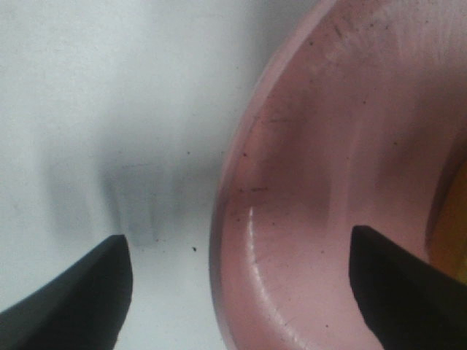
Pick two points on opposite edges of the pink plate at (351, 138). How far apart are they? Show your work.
Real span ≈ 8.7 cm
Opposite edges: (222, 175), (452, 175)
Apparent span = 452 − 222 = 230 px
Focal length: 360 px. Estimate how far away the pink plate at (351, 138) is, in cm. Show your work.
Depth = focal length × real span / apparent span = 360 × 8.7 / 230 = 13.6 cm
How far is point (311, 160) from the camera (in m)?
0.128
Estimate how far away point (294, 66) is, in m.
0.116
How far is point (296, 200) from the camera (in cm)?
13.3
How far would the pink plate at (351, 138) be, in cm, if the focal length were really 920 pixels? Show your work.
Depth = focal length × real span / apparent span = 920 × 8.7 / 230 = 34.8 cm
